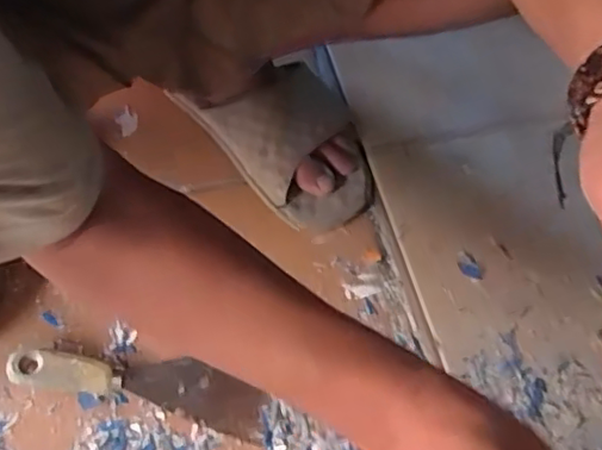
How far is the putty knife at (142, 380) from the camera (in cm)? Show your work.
Edge pixels: (7, 358), (261, 423)
Actual size across the view ≈ 20.1 cm
Size in pixels = √((261 − 7)² + (423 − 358)²) = 262 px
Focal length ≈ 670 px
Distance = focal length × actual size / size in pixels = 670 × 20.1 / 262 = 51.4 cm
